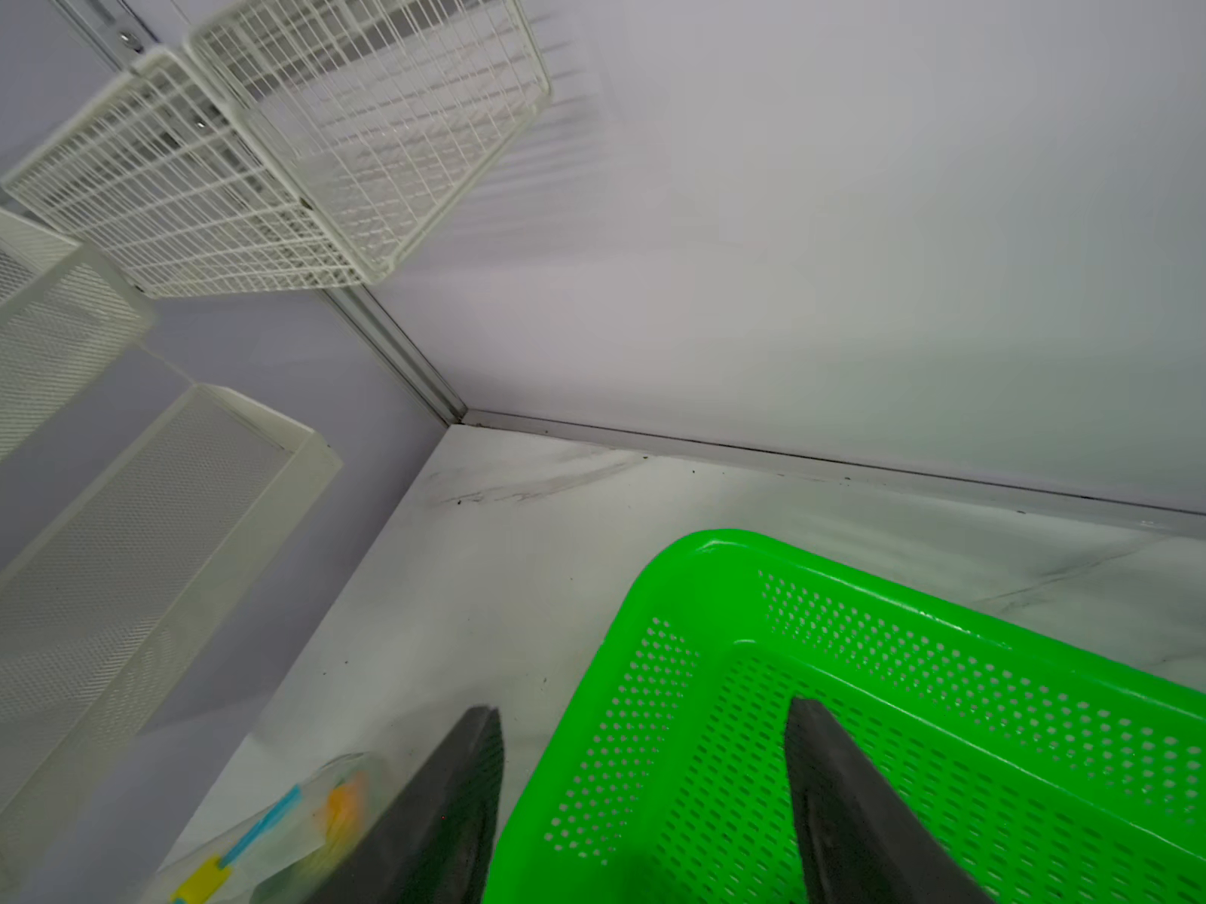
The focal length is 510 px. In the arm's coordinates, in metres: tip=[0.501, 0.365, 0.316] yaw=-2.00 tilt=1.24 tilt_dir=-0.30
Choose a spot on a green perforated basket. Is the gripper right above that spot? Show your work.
Green perforated basket: at (705, 548)
Going straight down, the gripper lands at: (814, 869)
Gap right in the image: about -0.022 m
Gap up in the image: about 0.149 m
Image right, in the arm's axes = (cos(yaw), sin(yaw)) = (cos(-2.00), sin(-2.00)) = (-0.416, -0.909)
Image up, in the arm's axes = (-sin(yaw), cos(yaw)) = (0.909, -0.416)
Move = gap right * image right + gap up * image up = -0.022 * (-0.416, -0.909) + 0.149 * (0.909, -0.416) = (0.145, -0.042) m
Goal = tip + move = (0.501, 0.365) + (0.145, -0.042) = (0.646, 0.323) m
Distance to move = sqrt(0.145^2 + (-0.042)^2) = 0.151 m
Lined up (within 0.02 m)? 0.151 >= 0.02, so no
